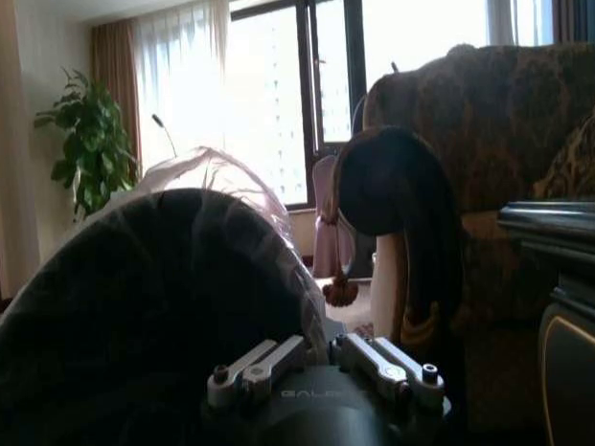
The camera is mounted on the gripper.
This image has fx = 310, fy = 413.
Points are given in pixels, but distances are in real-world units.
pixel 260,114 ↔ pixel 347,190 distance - 3022 mm
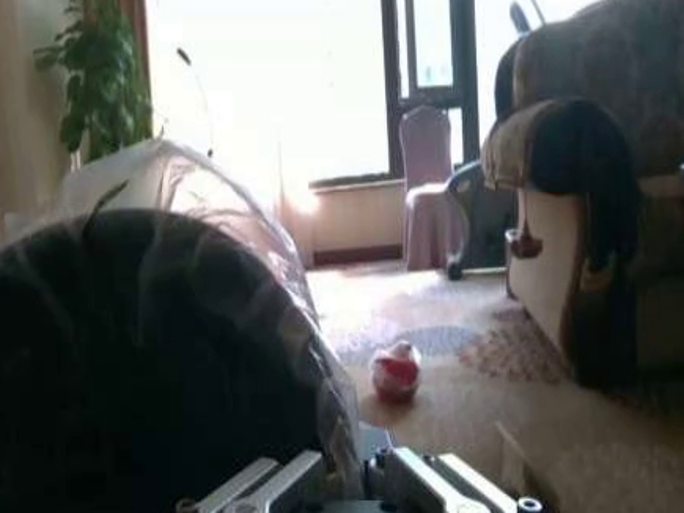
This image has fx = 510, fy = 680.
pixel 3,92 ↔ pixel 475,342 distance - 3316 mm
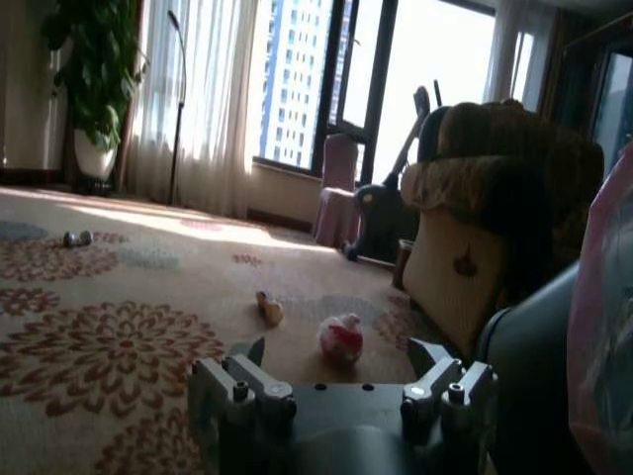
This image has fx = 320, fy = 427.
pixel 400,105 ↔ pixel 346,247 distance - 1695 mm
